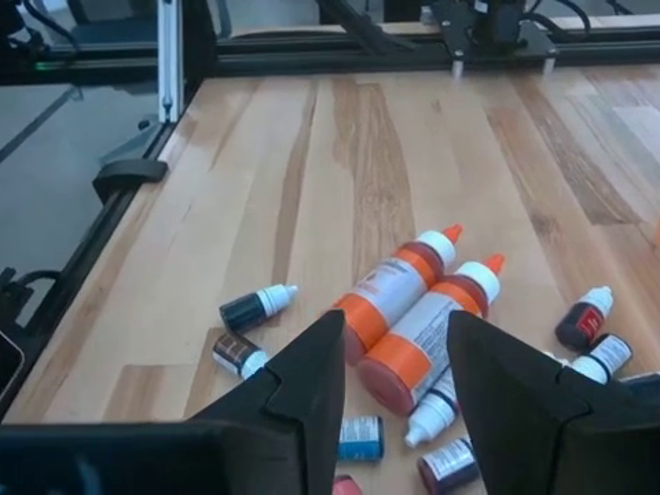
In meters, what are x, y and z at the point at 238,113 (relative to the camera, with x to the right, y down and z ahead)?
(-0.098, -0.145, 0.490)

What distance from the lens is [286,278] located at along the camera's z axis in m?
0.306

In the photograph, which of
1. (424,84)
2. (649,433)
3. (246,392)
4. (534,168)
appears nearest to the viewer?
(649,433)

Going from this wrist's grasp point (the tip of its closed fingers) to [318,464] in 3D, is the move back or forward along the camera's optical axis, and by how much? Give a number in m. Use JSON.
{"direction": "back", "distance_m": 0.037}

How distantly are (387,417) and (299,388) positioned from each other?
0.177 metres

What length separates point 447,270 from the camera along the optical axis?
0.981 feet

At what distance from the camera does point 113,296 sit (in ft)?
1.004

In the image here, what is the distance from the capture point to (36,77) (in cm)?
59.0

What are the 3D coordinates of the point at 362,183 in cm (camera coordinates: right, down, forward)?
(2.8, -5.4, 38.0)

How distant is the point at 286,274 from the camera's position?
1.014 feet

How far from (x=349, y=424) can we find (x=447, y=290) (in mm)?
87

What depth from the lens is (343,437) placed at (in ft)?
0.677

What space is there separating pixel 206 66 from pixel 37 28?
0.823ft

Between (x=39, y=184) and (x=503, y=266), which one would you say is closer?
(x=503, y=266)

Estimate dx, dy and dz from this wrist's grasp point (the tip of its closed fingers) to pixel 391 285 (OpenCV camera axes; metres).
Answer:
(0.018, 0.002, 0.140)

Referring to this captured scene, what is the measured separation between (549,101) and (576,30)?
0.173 meters

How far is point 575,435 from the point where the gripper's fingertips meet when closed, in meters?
0.057

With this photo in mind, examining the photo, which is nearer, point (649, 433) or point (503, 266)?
point (649, 433)

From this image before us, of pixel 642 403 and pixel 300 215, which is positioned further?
pixel 300 215

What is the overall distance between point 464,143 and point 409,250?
0.637 ft

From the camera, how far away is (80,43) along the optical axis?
619 mm

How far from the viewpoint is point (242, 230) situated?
1.134 feet

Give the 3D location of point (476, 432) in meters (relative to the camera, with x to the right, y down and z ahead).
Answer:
(0.029, 0.036, 0.086)

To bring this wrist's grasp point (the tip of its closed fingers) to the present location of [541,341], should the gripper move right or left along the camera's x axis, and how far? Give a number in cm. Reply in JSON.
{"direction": "right", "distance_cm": 10.6}

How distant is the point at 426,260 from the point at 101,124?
95.09 inches

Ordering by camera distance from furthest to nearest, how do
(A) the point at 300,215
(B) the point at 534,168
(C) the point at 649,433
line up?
(B) the point at 534,168 → (A) the point at 300,215 → (C) the point at 649,433

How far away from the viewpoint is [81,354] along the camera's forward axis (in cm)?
27.3
